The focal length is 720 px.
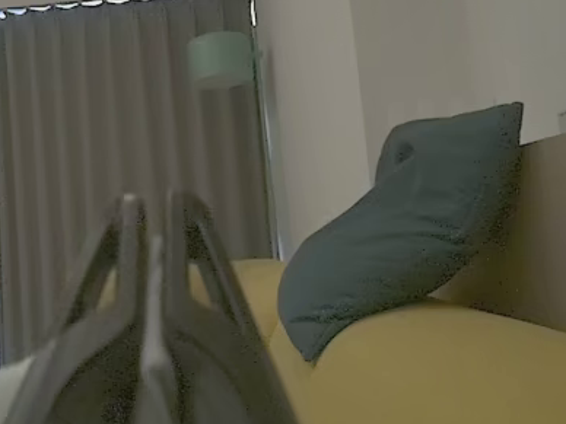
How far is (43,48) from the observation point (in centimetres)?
358.2

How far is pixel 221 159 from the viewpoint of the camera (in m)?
3.66

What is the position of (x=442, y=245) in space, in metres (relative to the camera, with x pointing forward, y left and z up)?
(1.001, -0.204, -0.042)

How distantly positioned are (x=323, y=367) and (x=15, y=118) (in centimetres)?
306.1

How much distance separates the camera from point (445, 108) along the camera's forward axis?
1809 millimetres

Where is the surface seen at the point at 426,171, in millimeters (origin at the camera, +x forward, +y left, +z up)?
(1039, -193, 58)

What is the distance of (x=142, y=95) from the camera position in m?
3.63

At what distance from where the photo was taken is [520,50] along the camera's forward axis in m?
1.59

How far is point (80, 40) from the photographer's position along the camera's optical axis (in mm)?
3607

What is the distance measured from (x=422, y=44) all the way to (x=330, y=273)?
3.158ft

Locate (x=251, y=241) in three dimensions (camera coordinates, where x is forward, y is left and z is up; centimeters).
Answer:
(364.9, 16.1, -14.4)

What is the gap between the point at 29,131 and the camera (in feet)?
11.69

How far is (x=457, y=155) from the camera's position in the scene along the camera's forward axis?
1.02 meters

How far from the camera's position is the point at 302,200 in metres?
2.80
